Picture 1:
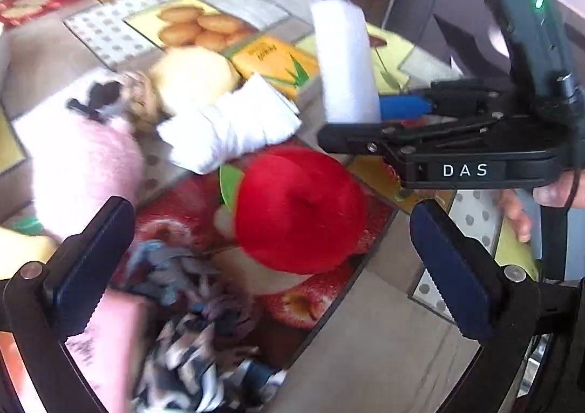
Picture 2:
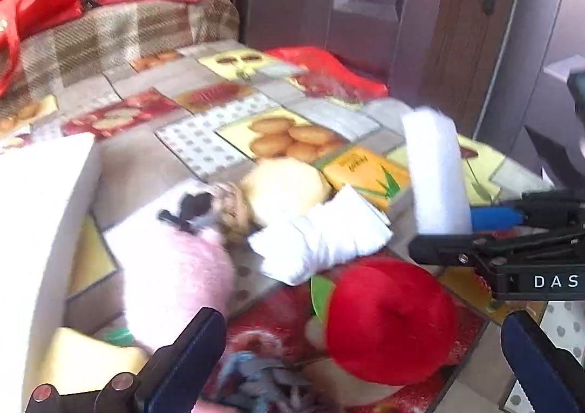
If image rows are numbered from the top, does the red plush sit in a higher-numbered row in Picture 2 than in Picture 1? Yes.
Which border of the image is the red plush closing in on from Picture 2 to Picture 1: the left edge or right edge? Left edge.
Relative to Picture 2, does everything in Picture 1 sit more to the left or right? Left.
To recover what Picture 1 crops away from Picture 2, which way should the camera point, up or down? Up.
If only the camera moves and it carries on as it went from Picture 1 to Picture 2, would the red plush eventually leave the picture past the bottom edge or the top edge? The bottom edge.
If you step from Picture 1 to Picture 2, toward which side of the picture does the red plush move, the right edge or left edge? Right edge.
